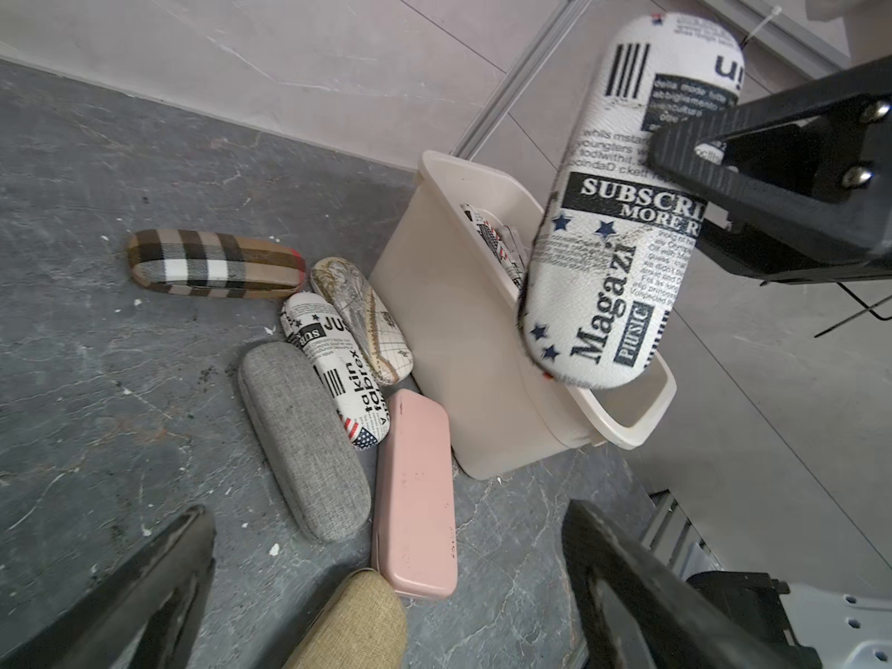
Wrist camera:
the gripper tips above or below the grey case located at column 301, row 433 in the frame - below
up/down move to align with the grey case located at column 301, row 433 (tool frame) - down by 12 centimeters
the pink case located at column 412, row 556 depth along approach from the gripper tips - 12 centimeters
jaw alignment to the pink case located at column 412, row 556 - right by 2 centimeters / down by 20 centimeters
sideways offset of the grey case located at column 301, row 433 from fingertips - left by 7 centimeters
